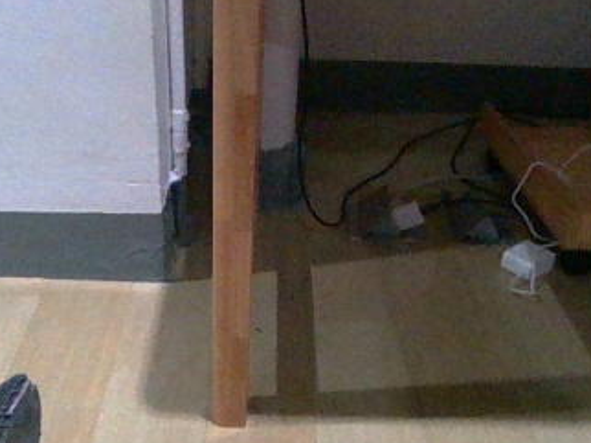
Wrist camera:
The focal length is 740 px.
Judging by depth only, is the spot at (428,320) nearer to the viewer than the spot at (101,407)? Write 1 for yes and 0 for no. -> 0
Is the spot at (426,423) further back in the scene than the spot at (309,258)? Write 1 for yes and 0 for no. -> 0
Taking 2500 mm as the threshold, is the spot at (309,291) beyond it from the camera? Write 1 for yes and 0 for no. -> 0
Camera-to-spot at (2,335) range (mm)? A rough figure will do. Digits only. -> 937
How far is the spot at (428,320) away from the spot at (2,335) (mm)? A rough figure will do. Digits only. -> 569
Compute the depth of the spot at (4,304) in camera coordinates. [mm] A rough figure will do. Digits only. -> 995
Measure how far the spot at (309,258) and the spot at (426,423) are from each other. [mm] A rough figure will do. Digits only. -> 365
